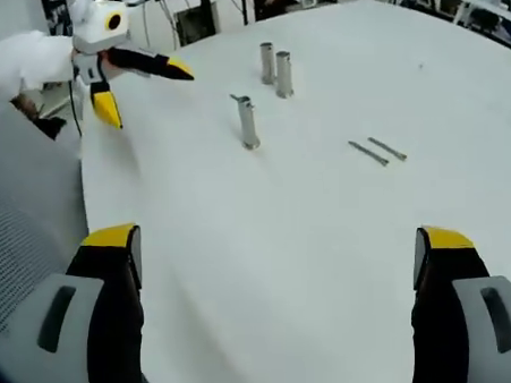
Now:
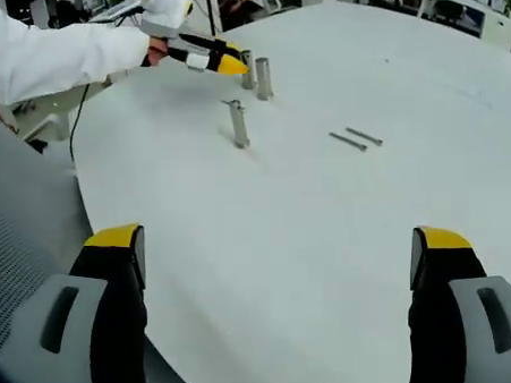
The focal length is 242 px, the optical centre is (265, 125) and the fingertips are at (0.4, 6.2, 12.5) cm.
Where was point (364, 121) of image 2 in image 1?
[388, 131]
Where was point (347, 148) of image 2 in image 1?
[366, 160]
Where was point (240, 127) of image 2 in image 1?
[250, 126]
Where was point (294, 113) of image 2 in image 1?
[312, 114]
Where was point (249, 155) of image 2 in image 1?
[259, 157]
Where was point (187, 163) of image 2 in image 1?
[191, 160]
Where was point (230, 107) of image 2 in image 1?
[239, 103]
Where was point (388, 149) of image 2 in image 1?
[410, 164]
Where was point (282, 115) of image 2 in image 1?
[300, 115]
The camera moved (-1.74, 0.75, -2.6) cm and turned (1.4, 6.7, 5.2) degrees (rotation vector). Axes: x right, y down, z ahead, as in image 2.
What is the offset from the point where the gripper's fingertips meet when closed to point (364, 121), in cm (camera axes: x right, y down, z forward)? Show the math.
Match in image 1: (388, 131)
Lens distortion: too large to triangulate
Depth ~ 31.3 cm
Right of the camera ~ 13.6 cm
Down from the camera ~ -0.5 cm
Offset = (right, down, depth) - fingertips = (13.6, -0.5, 31.3) - (0.4, 6.2, 12.5) = (13.2, -6.7, 18.8) cm
Would the fingertips close on that exact spot? no
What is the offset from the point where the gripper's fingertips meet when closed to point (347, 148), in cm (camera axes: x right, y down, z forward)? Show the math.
Match in image 1: (366, 160)
Lens distortion: too large to triangulate
Depth ~ 27.8 cm
Right of the camera ~ 9.9 cm
Down from the camera ~ 2.8 cm
Offset = (right, down, depth) - fingertips = (9.9, 2.8, 27.8) - (0.4, 6.2, 12.5) = (9.5, -3.4, 15.3) cm
Would the fingertips close on that exact spot? no
